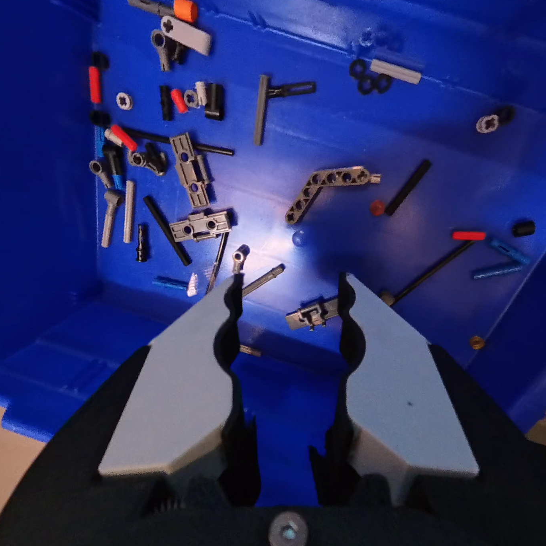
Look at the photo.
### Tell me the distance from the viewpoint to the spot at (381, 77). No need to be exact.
roughly 161 mm

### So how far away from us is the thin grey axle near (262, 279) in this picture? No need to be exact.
roughly 205 mm

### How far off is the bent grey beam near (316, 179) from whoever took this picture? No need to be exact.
roughly 181 mm

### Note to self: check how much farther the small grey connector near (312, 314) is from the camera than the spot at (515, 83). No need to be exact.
roughly 73 mm

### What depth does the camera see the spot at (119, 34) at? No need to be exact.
roughly 183 mm

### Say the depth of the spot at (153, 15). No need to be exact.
roughly 177 mm

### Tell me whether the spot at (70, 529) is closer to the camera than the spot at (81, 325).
yes

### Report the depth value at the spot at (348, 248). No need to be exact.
roughly 192 mm

